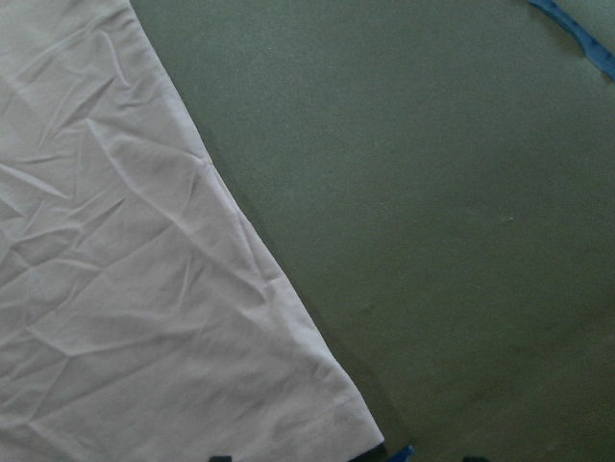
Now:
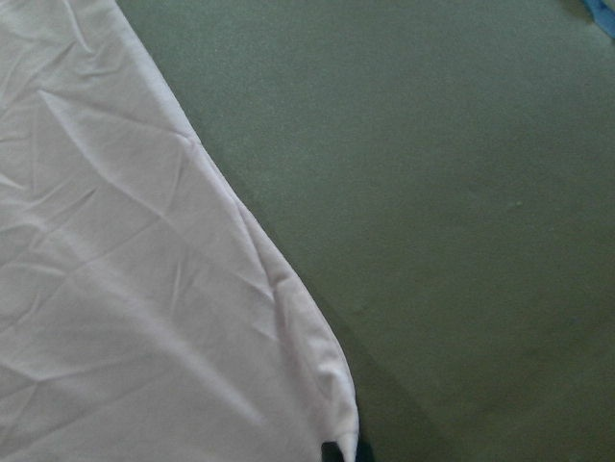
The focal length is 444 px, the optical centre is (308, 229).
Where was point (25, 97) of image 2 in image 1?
[72, 124]
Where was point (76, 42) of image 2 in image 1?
[116, 77]
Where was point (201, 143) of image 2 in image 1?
[214, 163]
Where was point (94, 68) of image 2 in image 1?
[130, 99]
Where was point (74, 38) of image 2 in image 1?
[115, 74]
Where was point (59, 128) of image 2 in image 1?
[99, 150]
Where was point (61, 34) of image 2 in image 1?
[103, 69]
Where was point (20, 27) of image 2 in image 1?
[70, 64]
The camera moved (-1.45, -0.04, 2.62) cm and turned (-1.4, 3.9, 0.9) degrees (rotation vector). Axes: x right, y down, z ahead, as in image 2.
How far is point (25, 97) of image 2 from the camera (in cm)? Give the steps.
Match in image 1: (72, 124)
Lens distortion: small
Corrected for the turn = (72, 124) rotated by (1.4, -3.9, -0.9) degrees = (28, 112)
Disparity in y = 112 - 97 = 15 px
Pixels from centre = 112 - 229 = -117 px
Depth = (focal length · move down - pixels from centre · move ahead) / disparity = (444 · (-0.04) - (-117) · 2.62) / 15 = (-17.76 - (-306.54)) / 15 = 288.78 / 15 = 19.3 cm
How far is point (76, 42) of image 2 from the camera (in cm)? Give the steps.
Match in image 1: (116, 77)
Lens distortion: small
Corrected for the turn = (116, 77) rotated by (1.4, -3.9, -0.9) degrees = (74, 63)
Disparity in y = 63 - 42 = 21 px
Pixels from centre = 63 - 229 = -166 px
Depth = (focal length · move down - pixels from centre · move ahead) / disparity = (444 · (-0.04) - (-166) · 2.62) / 21 = (-17.76 - (-434.92)) / 21 = 417.16 / 21 = 19.9 cm
